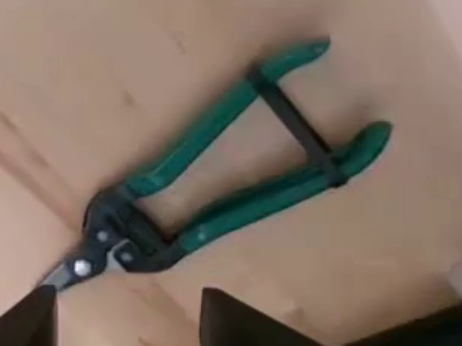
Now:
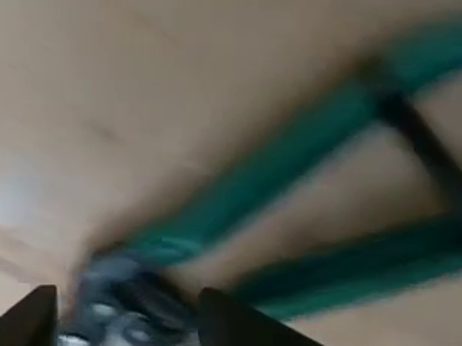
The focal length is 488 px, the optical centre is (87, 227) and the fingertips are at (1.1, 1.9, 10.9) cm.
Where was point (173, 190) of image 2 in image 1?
[155, 139]
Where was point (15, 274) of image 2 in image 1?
[33, 190]
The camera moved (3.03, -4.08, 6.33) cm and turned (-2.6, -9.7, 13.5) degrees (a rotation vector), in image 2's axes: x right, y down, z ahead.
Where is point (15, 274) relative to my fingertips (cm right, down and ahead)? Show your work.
In image 1: (33, 190)
Lens distortion: small
With the camera's turn undone = (33, 190) rotated by (2.6, 9.7, -13.5) degrees = (105, 172)
Parallax in y = 172 - 274 = -102 px
Pixels from centre = 172 - 227 = -55 px
Depth = (focal length * move down - pixels from centre * move ahead) / parallax = (488 * (-4.08) - (-55) * 6.33) / (-102) = (-1991.04 - (-348.15)) / (-102) = -1642.89 / (-102) = 16.1 cm
Right of the camera = (x - centre x) * depth / focal length = (15 - 87) * 16.1 / 488 = -2.4 cm
Down from the camera = (y - centre y) * depth / focal length = (274 - 227) * 16.1 / 488 = 1.6 cm
From the fingertips = (right, down, depth) - fingertips = (-2.4, 1.6, 16.1) - (1.1, 1.9, 10.9) = (-3.5, -0.3, 5.2) cm
Is that point where the fingertips would close? no
